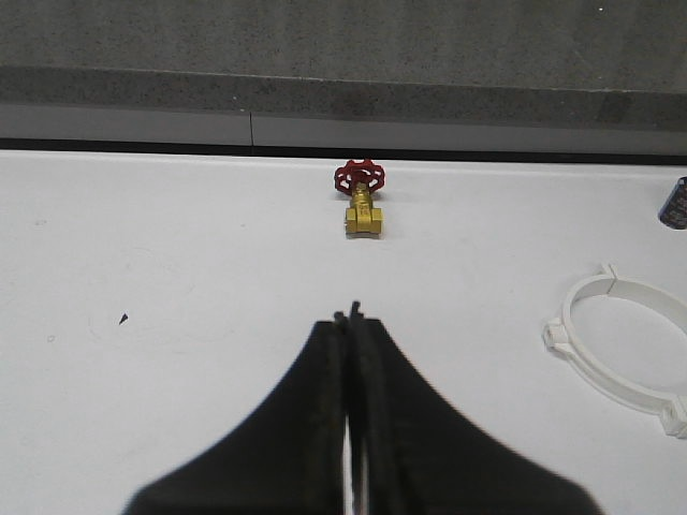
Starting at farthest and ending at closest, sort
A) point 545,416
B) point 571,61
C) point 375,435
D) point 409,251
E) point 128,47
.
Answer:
point 571,61 > point 128,47 > point 409,251 > point 545,416 > point 375,435

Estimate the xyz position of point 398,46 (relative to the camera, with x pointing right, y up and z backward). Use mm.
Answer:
(57, 196, -554)

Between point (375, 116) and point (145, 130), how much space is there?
251 mm

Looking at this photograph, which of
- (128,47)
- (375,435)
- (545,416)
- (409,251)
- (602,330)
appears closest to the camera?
(375,435)

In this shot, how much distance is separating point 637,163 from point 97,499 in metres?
0.635

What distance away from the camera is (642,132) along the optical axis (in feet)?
1.972

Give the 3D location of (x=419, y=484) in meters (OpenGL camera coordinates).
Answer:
(0.008, -0.028, -0.060)

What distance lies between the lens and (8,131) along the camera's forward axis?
0.571 meters

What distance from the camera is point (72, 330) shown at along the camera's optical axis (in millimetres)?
405

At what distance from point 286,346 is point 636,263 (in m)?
0.339

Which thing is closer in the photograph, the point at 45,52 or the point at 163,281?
the point at 163,281

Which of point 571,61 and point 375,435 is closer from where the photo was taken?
point 375,435

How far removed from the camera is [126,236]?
1.597ft

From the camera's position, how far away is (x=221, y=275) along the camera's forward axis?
0.458 metres

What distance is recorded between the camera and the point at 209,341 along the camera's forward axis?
0.406 metres

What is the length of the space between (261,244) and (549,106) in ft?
1.114

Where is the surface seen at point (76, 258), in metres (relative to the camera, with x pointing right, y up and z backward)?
(-0.234, -0.021, -0.463)

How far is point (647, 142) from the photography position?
613 millimetres

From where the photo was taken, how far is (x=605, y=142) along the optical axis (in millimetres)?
610

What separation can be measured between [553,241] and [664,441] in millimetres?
204

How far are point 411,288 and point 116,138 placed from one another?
0.367 m

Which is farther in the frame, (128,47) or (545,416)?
(128,47)

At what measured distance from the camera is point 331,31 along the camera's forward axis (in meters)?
0.541
